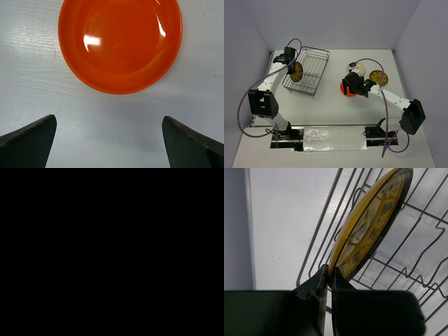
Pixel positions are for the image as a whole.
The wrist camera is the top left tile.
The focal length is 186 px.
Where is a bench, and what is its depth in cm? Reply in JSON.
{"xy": [16, 78], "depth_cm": 25.6}
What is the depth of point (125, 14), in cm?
23.6
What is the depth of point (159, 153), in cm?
28.0
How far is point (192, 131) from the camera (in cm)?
10.6
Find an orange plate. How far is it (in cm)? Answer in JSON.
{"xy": [120, 36], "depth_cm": 24.1}
